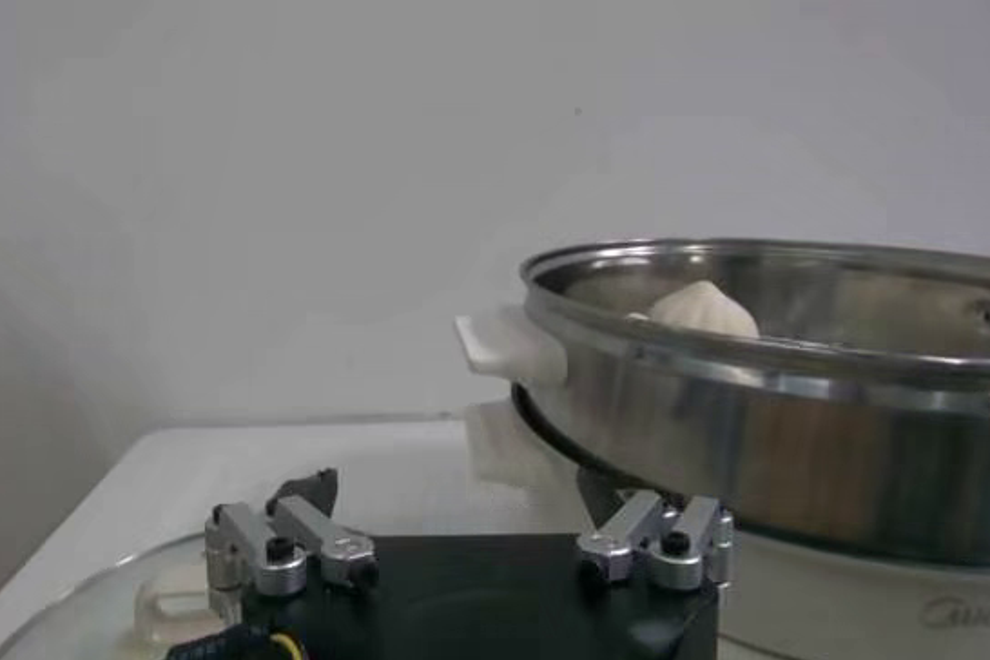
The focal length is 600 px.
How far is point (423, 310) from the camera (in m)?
0.639
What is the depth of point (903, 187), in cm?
62.4
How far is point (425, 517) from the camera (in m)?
0.489
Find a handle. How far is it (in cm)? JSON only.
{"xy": [514, 350], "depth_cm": 28.1}
